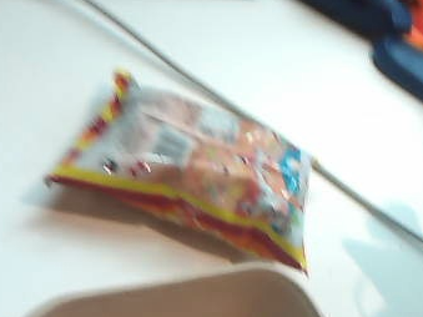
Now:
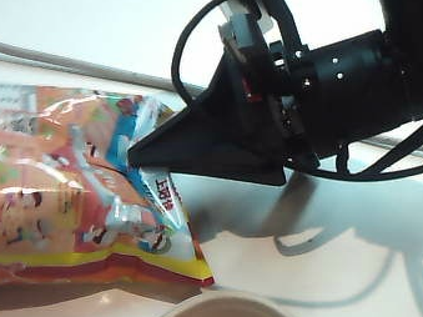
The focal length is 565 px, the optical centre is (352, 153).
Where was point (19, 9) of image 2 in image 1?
[190, 45]
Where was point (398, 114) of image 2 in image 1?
moved
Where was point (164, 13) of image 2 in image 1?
[280, 84]
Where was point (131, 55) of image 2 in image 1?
[251, 103]
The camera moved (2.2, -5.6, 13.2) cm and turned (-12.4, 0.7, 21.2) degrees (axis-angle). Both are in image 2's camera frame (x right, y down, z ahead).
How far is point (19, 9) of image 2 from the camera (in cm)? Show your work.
Same point in image 1: (190, 45)
Lens distortion: small
Corrected for the turn = (190, 45) rotated by (12.4, -0.7, -21.2) degrees = (120, -13)
Disparity in x = 120 − 19 = 101 px
Pixels from centre = 120 − 352 = -232 px
Depth = (focal length × move right − pixels from centre × move ahead) / disparity = (565 × 2.2 − (-232) × 13.2) / 101 = (1243 − (-3062.4)) / 101 = 4305.4 / 101 = 42.6 cm
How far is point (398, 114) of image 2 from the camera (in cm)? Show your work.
Same point in image 1: it moved, so can't triangulate
Depth ≈ 29.6 cm
